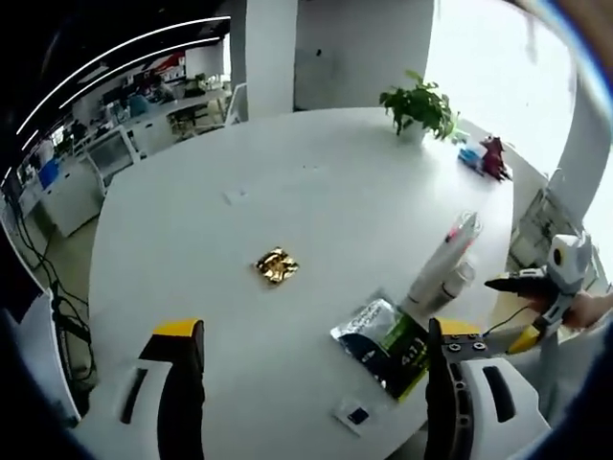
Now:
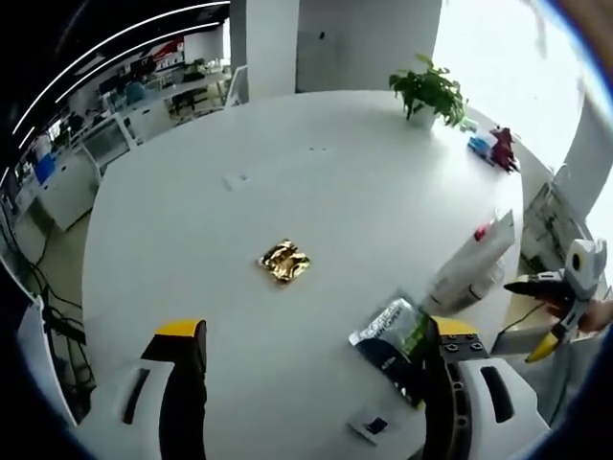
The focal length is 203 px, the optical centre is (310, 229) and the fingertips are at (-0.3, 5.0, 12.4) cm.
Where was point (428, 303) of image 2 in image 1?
[407, 303]
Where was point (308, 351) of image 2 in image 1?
[294, 344]
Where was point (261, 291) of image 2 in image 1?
[254, 292]
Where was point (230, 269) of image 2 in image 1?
[227, 273]
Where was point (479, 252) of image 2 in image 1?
[447, 252]
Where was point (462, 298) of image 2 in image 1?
[437, 297]
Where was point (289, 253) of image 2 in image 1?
[280, 258]
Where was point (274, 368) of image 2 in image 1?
[263, 360]
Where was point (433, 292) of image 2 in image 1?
[410, 293]
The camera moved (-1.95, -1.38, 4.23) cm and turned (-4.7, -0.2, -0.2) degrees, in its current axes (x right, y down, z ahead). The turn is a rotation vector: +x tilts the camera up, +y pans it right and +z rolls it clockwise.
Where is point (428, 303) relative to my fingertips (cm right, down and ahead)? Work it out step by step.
Same point in image 1: (407, 303)
Lens distortion: too large to triangulate
Depth by eye ≈ 24.9 cm
Right of the camera ≈ 17.5 cm
Down from the camera ≈ 10.9 cm
Offset = (right, down, depth) − fingertips = (17.5, 10.9, 24.9) − (-0.3, 5.0, 12.4) = (17.8, 5.9, 12.5) cm
Is that point where the fingertips would close? no
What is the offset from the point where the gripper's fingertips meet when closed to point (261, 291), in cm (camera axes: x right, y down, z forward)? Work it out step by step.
Same point in image 1: (254, 292)
Lens distortion: small
Corrected for the turn = (254, 292) rotated by (4.7, 0.2, 0.2) degrees = (256, 274)
Disparity in y = 274 − 291 = -17 px
Pixels from centre = 274 − 229 = 45 px
Depth = (focal length × move down − pixels from centre × move ahead) / disparity = (203 × (-1.38) − 45 × 4.23) / (-17) = (-280.14 − 190.35) / (-17) = -470.49 / (-17) = 27.7 cm
Right of the camera ≈ -7.0 cm
Down from the camera ≈ 9.0 cm
Offset = (right, down, depth) − fingertips = (-7.0, 9.0, 27.7) − (-0.3, 5.0, 12.4) = (-6.7, 4.0, 15.3) cm
Is that point where the fingertips would close? no
